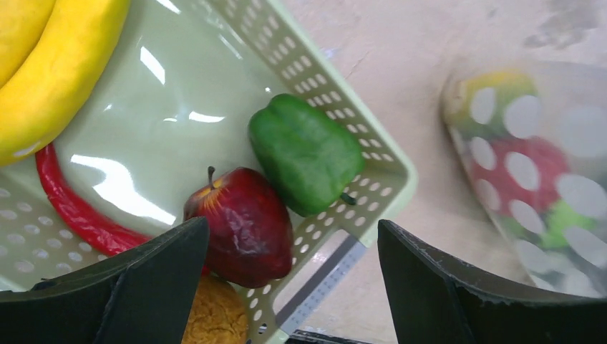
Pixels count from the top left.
1. I need the width of the green pepper.
Options: 10.1 cm | 6.7 cm | 15.0 cm | 22.4 cm
6.7 cm
2. Estimate the camera's range to the dark red apple seen at (239,203).
Options: 11.9 cm | 20.5 cm | 35.4 cm
20.5 cm
3. How far from the basket seen at (45,252) is the dark red apple seen at (239,203)?
Options: 11.8 cm | 22.4 cm
11.8 cm
4. What depth does the camera see the basket seen at (45,252) at?
Options: 18.4 cm | 8.5 cm | 27.1 cm | 12.5 cm
18.4 cm
